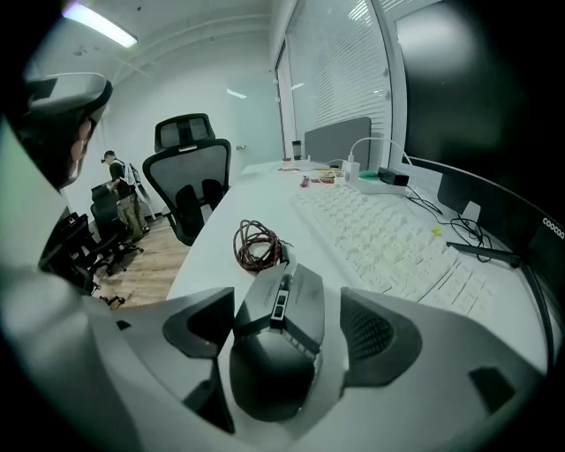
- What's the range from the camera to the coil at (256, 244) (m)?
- around 0.200 meters
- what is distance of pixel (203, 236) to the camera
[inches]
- around 9.3 inches
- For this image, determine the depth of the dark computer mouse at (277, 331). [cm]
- around 6.4 centimeters
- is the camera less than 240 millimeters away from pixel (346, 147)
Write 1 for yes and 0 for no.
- 0
